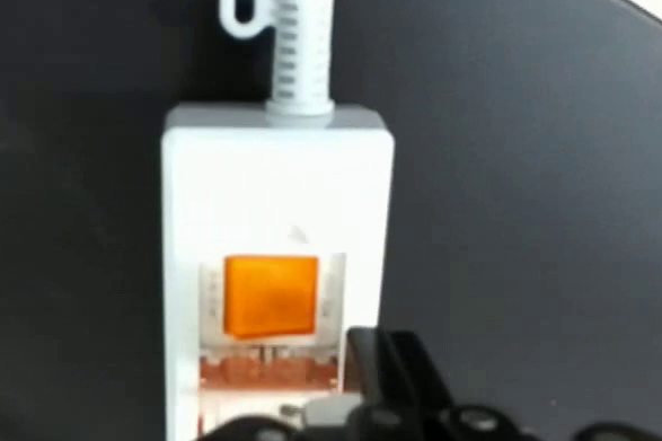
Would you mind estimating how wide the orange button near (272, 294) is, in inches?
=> 0.8 in
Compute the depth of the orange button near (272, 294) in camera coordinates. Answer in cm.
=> 18.1 cm
